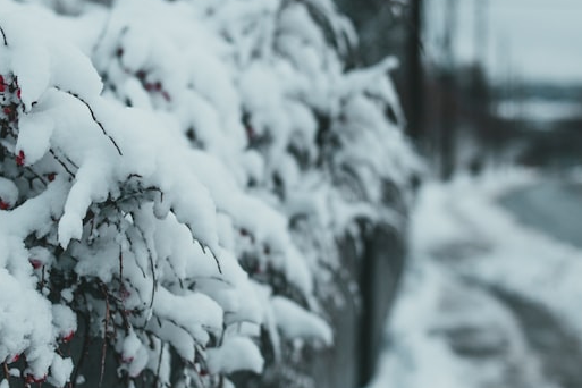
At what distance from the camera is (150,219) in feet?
4.08

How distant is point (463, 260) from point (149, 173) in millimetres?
11437

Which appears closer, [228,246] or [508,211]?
[228,246]

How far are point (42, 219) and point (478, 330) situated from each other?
666cm

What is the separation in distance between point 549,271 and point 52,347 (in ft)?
33.1

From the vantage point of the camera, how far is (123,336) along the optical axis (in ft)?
4.52

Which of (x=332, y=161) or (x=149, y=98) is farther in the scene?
(x=332, y=161)

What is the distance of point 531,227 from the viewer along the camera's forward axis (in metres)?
17.5

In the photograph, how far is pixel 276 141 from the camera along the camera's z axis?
2340mm

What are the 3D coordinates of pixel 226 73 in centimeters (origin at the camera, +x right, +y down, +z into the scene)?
(-18, -34, 198)

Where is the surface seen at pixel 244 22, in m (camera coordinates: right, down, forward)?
(-0.16, -0.60, 2.46)

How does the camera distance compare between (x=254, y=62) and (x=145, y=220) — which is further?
(x=254, y=62)

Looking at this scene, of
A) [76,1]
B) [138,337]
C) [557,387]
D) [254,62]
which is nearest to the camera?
[138,337]

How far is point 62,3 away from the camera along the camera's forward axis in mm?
3255

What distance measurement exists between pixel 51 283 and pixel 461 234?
1538cm

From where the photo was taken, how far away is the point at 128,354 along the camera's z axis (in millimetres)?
1342

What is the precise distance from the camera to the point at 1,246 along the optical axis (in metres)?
1.12

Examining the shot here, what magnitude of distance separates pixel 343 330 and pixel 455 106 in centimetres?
3971

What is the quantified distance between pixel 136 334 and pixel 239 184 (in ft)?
2.36

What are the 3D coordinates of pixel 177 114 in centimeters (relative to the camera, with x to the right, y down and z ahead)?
(-29, -21, 180)

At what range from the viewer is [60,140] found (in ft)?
3.91

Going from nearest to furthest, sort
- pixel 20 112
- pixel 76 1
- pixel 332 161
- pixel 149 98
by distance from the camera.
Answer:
1. pixel 20 112
2. pixel 149 98
3. pixel 332 161
4. pixel 76 1

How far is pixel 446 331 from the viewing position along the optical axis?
7263 mm
